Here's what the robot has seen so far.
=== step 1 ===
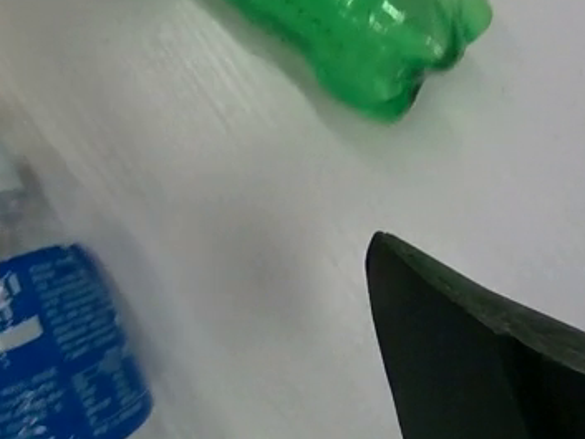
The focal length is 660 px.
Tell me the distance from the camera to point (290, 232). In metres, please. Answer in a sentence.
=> The depth is 0.266 m.
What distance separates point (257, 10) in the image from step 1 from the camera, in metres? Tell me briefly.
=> 0.231 m.
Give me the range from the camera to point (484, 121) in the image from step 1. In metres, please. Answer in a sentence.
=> It's roughly 0.270 m from the lens.
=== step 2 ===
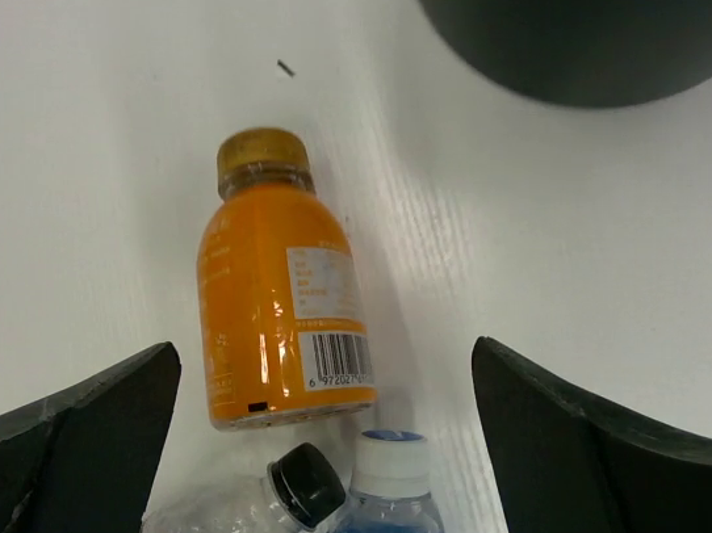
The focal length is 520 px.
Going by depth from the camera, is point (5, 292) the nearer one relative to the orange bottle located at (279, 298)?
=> nope
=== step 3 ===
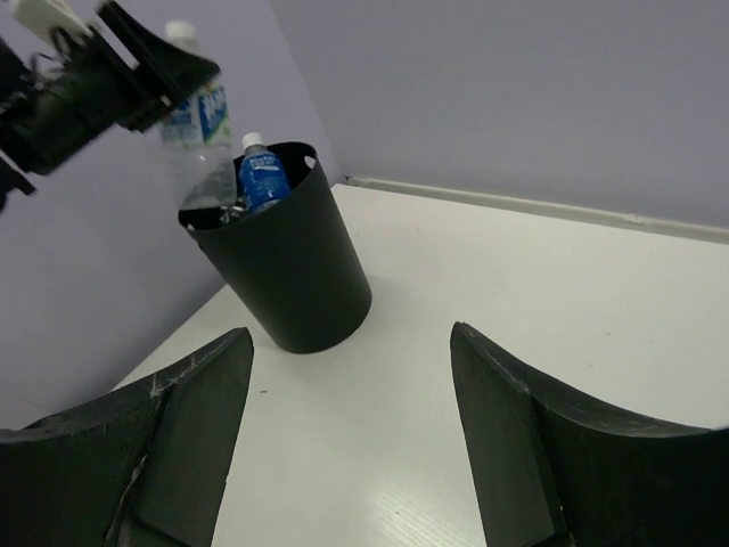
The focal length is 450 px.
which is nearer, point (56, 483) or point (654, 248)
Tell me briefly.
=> Closer: point (56, 483)
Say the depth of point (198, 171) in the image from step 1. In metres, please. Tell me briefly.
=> About 0.262 m from the camera.
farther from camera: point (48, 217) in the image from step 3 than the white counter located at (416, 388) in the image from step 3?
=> yep
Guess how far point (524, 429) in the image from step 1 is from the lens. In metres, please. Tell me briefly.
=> Maybe 0.083 m.
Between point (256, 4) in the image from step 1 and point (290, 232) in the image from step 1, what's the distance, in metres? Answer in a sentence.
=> The distance is about 0.090 m.
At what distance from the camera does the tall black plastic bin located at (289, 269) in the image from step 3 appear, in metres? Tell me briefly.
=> 0.552 m.
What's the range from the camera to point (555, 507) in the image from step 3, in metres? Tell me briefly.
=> About 0.068 m from the camera.
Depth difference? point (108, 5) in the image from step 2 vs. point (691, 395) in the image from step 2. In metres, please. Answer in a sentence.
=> It's 0.039 m deeper.
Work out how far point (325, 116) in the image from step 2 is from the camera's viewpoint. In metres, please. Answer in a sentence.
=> Point (325, 116) in the image from step 2 sits about 0.249 m away.
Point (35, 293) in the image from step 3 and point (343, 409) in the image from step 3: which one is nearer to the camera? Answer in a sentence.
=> I'd say point (343, 409) in the image from step 3.
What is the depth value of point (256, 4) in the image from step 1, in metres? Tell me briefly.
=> About 0.230 m from the camera.
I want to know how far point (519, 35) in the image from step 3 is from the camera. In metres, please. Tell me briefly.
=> 0.602 m.
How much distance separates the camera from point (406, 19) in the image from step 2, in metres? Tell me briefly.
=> Roughly 0.250 m from the viewpoint.
